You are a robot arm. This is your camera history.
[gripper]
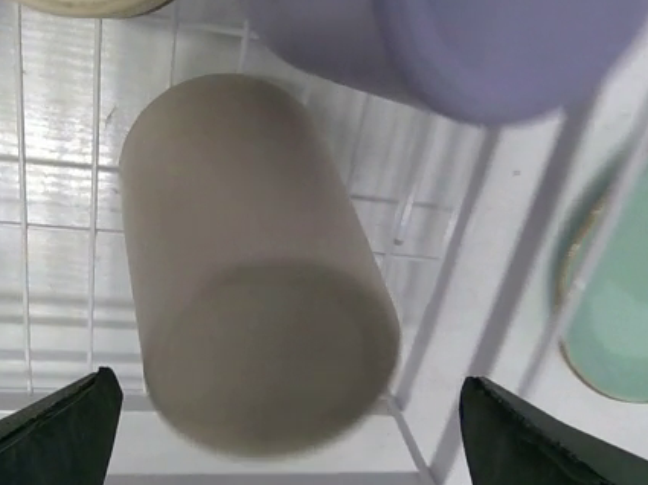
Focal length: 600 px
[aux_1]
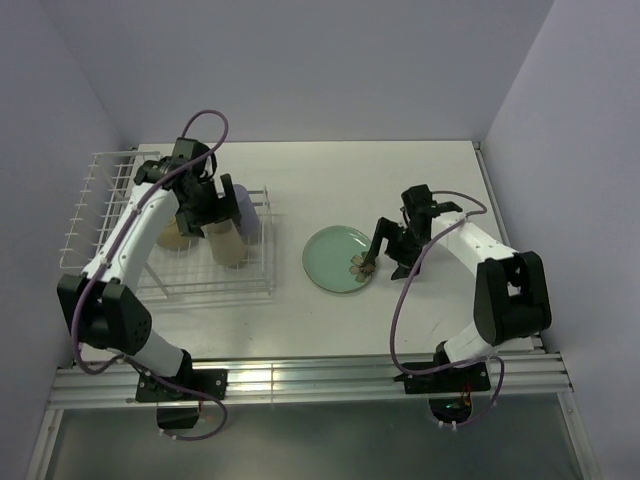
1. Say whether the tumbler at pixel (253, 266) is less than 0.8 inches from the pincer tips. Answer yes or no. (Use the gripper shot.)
No
